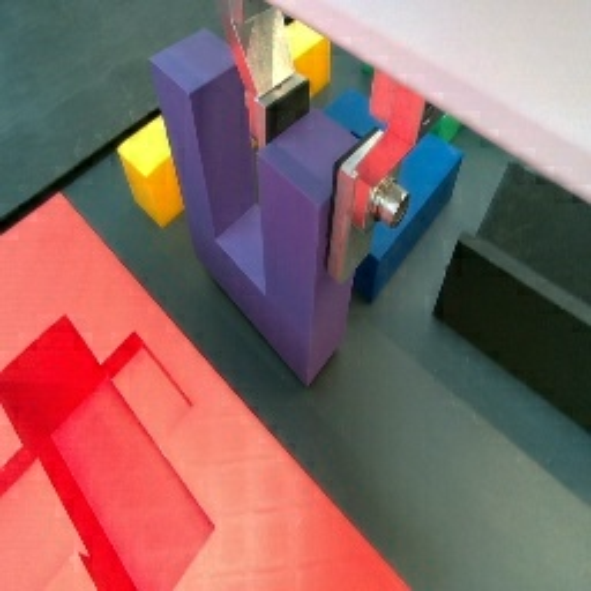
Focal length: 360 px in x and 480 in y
Question: Can you tell how far the red board at pixel (x=208, y=497) is from the camera? Answer in centimeters. Answer in JSON.
Answer: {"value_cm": 12.4}

Question: Please report the distance between the lens and the spot at (x=215, y=222). Answer in centimeters. Answer in JSON.
Answer: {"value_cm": 20.3}

Question: Range to the spot at (x=178, y=95)? Answer in centimeters. Answer in JSON.
Answer: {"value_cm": 16.0}

Question: Compute the depth of the spot at (x=368, y=222) in camera coordinates. Answer in centimeters. Answer in JSON.
Answer: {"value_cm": 12.2}

